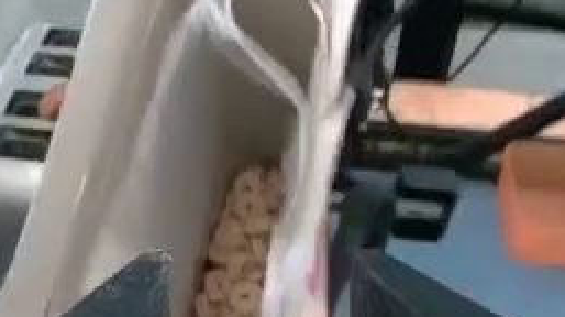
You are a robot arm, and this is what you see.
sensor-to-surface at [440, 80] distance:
1146 millimetres
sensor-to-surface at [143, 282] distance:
92 millimetres
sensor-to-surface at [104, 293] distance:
88 millimetres
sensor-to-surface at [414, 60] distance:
1142 millimetres
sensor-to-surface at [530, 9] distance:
1094 millimetres
